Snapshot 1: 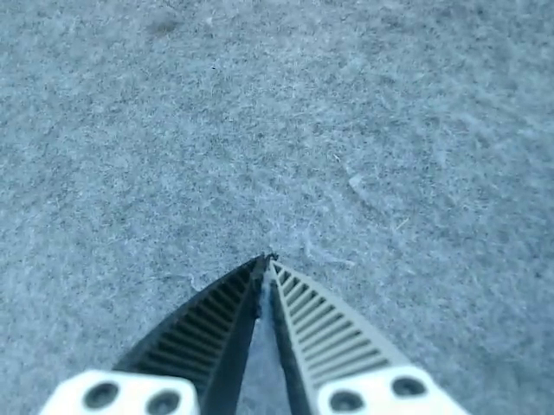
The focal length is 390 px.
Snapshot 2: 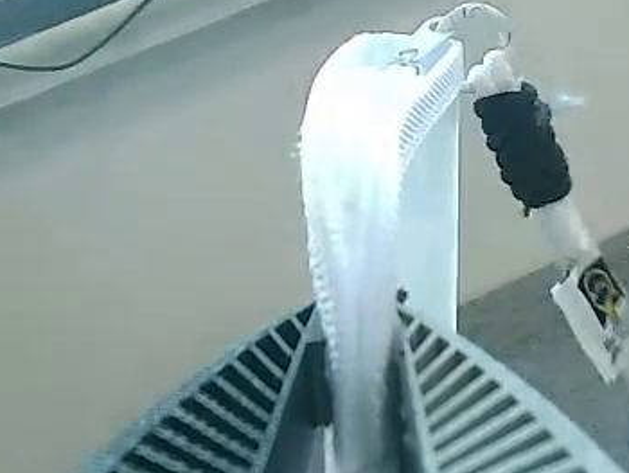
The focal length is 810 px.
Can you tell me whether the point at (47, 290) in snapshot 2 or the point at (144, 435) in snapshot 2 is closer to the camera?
The point at (144, 435) in snapshot 2.
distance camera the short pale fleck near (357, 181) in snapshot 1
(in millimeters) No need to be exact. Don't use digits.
One hundred sixty-eight millimetres.
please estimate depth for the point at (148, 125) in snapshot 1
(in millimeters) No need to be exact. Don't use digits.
Two hundred four millimetres.
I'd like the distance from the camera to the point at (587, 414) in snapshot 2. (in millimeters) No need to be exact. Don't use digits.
Four hundred forty-one millimetres.
